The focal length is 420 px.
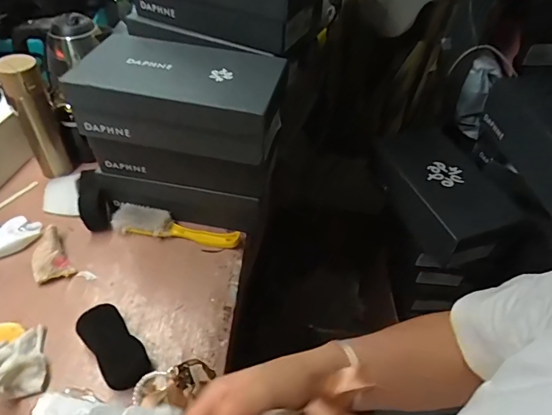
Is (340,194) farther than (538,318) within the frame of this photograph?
Yes

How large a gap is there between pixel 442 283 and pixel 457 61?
51.2 centimetres

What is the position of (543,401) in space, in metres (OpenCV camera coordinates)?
(0.158, 0.114, 0.246)

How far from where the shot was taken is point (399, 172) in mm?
841

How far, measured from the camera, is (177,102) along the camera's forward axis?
0.571 metres

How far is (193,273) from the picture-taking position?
714mm

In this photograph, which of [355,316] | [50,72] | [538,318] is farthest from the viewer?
[355,316]

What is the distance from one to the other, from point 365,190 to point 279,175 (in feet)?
0.703

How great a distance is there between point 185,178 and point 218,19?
0.865ft

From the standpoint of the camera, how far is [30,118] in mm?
753

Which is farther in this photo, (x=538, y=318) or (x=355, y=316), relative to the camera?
(x=355, y=316)

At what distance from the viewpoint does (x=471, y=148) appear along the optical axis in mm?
1055

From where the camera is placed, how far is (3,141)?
783 mm

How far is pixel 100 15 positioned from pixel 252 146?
2.508 feet

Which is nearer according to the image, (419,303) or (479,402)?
(479,402)

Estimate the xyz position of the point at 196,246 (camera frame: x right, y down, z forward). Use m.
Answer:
(-0.142, 0.070, 0.747)

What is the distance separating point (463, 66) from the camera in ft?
3.101

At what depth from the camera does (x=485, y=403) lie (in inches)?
11.56

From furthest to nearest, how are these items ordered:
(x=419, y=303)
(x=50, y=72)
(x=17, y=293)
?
(x=419, y=303)
(x=50, y=72)
(x=17, y=293)

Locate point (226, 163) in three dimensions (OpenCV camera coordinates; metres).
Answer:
(-0.076, -0.067, 0.632)

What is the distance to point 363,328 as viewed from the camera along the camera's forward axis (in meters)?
1.315

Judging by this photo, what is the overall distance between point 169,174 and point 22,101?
0.294 meters

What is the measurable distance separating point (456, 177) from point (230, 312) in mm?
511
